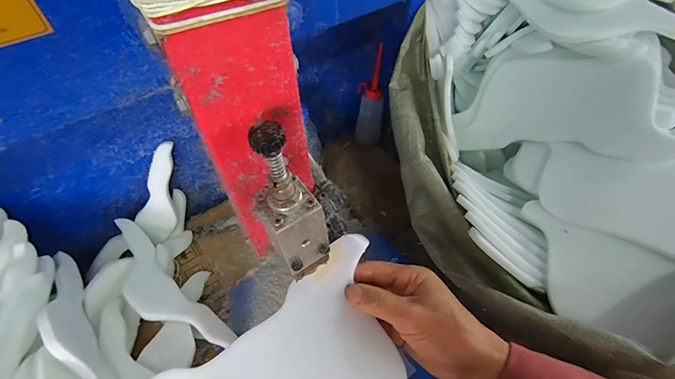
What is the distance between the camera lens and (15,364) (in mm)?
351

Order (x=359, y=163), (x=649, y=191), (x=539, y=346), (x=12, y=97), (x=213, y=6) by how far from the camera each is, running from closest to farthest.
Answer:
1. (x=213, y=6)
2. (x=12, y=97)
3. (x=539, y=346)
4. (x=649, y=191)
5. (x=359, y=163)

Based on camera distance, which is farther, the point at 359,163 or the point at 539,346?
the point at 359,163

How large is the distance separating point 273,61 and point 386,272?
0.216 meters

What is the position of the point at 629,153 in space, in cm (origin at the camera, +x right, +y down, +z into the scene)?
(32.6, -4.0, 38.5)

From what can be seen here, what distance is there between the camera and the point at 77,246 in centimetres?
48.9

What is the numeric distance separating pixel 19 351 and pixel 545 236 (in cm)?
58.3

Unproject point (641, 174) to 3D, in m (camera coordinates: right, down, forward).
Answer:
(0.339, -0.017, 0.385)

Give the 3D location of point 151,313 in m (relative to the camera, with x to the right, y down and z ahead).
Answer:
(-0.235, 0.157, 0.437)

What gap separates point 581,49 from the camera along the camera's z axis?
0.430 metres

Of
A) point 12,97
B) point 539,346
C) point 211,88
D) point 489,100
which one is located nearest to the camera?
point 211,88

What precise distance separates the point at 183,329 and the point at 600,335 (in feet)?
1.491

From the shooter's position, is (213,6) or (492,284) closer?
(213,6)

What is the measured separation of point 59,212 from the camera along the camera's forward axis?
1.513ft

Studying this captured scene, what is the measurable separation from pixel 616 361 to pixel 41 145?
0.623m

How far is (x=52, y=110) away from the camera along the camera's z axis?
0.298 meters

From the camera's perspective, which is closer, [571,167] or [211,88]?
[211,88]

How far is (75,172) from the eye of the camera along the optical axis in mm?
450

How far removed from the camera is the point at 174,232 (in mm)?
554

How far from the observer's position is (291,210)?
220mm

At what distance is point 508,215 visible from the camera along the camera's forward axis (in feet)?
1.346

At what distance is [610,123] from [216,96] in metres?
0.438

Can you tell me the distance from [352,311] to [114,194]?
408 mm
